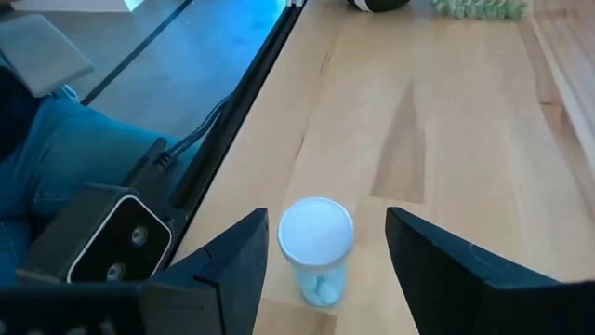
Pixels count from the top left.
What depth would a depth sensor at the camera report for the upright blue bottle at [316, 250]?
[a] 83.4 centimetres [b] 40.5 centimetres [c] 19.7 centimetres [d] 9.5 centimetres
d
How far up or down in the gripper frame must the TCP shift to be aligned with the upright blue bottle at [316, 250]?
Down 0.3 centimetres.
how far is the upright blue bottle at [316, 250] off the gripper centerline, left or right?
Left 0.6 centimetres.
